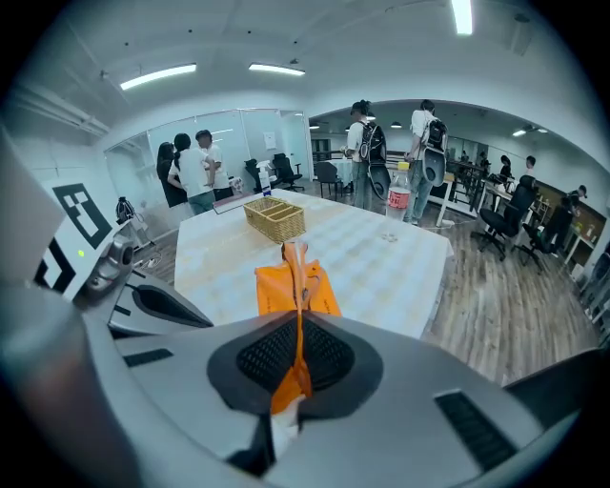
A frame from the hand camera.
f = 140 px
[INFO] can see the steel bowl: no
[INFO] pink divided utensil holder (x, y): can't see any pink divided utensil holder
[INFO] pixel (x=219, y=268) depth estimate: 0.405 m
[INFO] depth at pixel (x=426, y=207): 2.386 m
